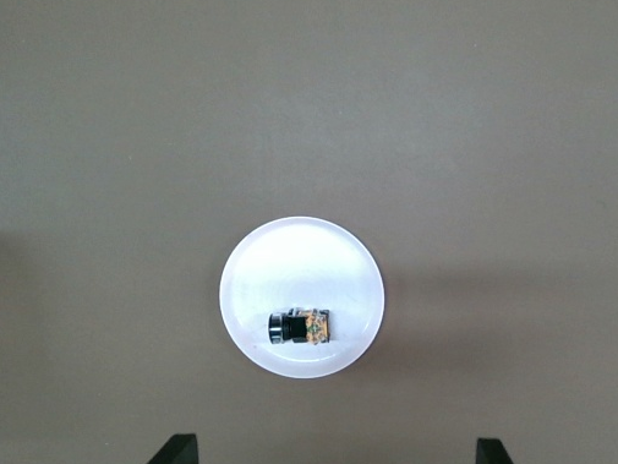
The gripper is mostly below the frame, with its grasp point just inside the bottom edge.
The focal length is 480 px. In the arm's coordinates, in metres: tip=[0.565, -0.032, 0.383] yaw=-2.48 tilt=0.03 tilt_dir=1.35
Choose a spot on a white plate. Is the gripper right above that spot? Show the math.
White plate: pixel (300, 262)
Where the gripper would land: (367, 286)
Error right in the image ≈ -0.075 m
Error up in the image ≈ 0.027 m
Image right, in the arm's axes = (cos(yaw), sin(yaw)) = (cos(-2.48), sin(-2.48)) = (-0.789, -0.614)
Image up, in the arm's axes = (-sin(yaw), cos(yaw)) = (0.614, -0.789)
Move = error right × image right + error up × image up = -0.075 × (-0.789, -0.614) + 0.027 × (0.614, -0.789) = (0.076, 0.025) m
Goal = tip + move = (0.565, -0.032) + (0.076, 0.025) = (0.641, -0.007) m
Distance to move = √(0.076² + 0.025²) = 0.080 m
Lined up (within 0.02 m)? 0.080 ≥ 0.02, so no
